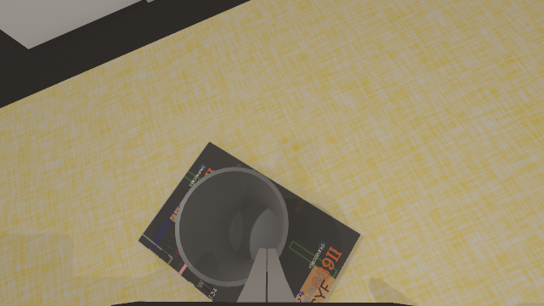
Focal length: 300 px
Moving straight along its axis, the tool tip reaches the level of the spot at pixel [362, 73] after 21.4 cm.
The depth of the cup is 28.7 cm.
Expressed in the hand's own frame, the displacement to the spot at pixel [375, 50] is 12.3 cm right, 12.2 cm up and 22.7 cm forward.
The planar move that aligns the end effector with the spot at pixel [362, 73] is 10.6 cm right and 9.6 cm up.
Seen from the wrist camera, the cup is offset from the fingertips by 3.7 cm left.
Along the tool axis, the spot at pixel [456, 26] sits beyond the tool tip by 22.5 cm.
